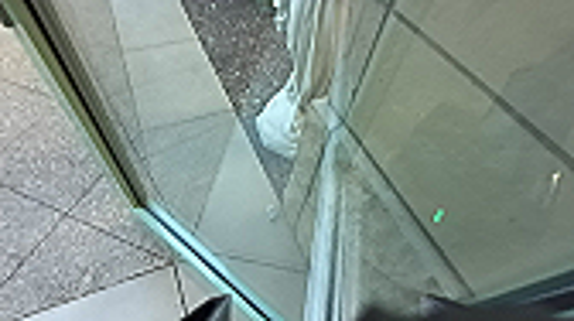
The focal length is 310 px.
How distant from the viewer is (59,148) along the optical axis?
121.6 cm

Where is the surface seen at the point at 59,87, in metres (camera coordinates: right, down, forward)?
(-0.526, -0.172, 0.717)

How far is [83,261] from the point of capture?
1013 millimetres

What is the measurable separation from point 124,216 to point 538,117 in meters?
1.173

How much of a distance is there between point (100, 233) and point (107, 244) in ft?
0.154

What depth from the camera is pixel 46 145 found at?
122.1 centimetres

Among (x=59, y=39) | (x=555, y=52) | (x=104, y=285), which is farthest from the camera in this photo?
(x=104, y=285)

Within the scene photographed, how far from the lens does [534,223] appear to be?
9.27 inches

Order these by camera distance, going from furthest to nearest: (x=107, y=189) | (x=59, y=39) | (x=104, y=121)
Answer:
(x=107, y=189) > (x=104, y=121) > (x=59, y=39)

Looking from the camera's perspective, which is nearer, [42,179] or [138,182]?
[138,182]

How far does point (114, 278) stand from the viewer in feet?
3.282

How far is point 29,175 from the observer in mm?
1144

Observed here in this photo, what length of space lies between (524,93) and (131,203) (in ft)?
3.555

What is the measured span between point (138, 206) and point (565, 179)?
3.609 feet

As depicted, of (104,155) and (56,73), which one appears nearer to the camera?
(56,73)

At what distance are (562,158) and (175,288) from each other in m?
1.054

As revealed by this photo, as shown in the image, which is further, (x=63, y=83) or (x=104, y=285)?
(x=104, y=285)

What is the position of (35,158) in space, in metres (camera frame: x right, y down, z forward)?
(-0.961, -0.007, 1.183)

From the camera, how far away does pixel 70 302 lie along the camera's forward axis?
96.3 cm

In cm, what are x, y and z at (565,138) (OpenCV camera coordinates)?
(18.3, -1.5, 20.0)

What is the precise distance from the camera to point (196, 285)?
101.9 centimetres

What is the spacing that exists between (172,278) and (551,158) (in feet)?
3.455

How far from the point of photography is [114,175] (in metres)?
0.943
